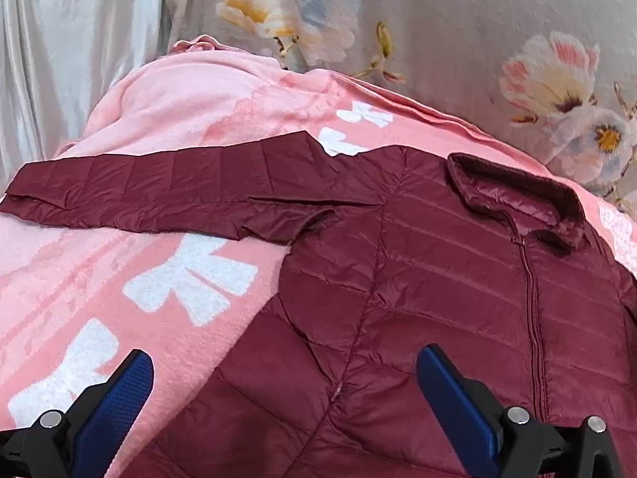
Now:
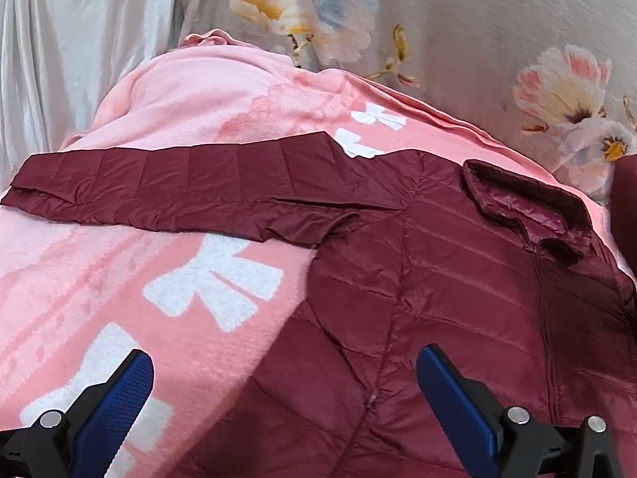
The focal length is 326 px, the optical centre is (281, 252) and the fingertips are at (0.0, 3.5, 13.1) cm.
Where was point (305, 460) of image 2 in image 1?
[265, 450]
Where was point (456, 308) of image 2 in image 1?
[433, 302]
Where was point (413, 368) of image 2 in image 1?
[383, 363]
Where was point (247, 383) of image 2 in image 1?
[213, 375]
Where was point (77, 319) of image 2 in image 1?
[63, 316]
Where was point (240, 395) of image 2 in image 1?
[206, 386]
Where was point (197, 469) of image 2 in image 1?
[162, 455]
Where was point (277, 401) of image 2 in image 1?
[241, 393]
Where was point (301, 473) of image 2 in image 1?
[259, 463]
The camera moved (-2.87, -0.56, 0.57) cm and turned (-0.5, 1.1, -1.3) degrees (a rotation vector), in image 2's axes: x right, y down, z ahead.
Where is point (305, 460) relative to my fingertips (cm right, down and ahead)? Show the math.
Same point in image 1: (265, 450)
Lens distortion: too large to triangulate
Depth by eye ≈ 15.7 cm
Right of the camera ≈ 1.3 cm
Down from the camera ≈ 11.8 cm
From the fingertips = (right, down, depth) - fingertips = (1.3, 11.8, 15.7) - (0.0, 3.5, 13.1) = (1.3, 8.3, 2.6) cm
If I closed now, would that point be between the fingertips? no
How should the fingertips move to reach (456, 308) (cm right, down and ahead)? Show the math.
Same point in image 1: (433, 302)
Lens distortion: too large to triangulate
Depth by eye ≈ 24.9 cm
Right of the camera ≈ 15.0 cm
Down from the camera ≈ 4.8 cm
From the fingertips = (right, down, depth) - fingertips = (15.0, 4.8, 24.9) - (0.0, 3.5, 13.1) = (15.0, 1.3, 11.8) cm
If I closed now, would that point be between the fingertips? no
